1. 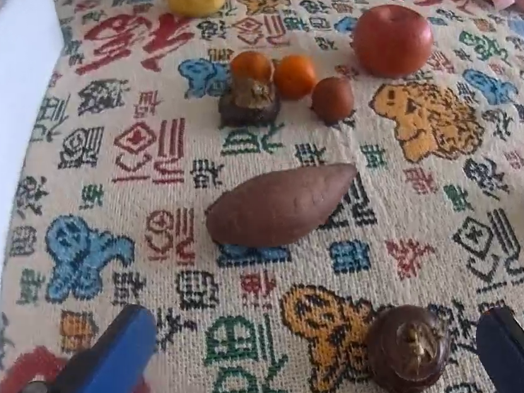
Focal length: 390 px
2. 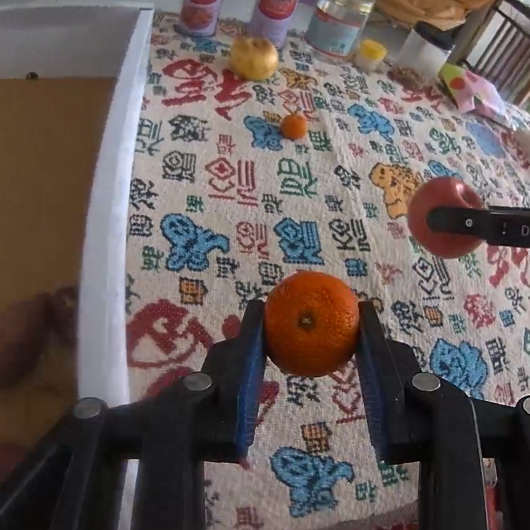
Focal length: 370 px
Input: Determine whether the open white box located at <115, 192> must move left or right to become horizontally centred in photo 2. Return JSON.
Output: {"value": "right"}
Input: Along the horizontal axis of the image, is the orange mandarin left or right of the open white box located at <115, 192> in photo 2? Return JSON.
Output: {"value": "right"}
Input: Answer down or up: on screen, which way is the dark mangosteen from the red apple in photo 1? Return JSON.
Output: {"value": "down"}
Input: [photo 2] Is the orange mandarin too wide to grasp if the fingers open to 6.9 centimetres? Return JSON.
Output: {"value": false}
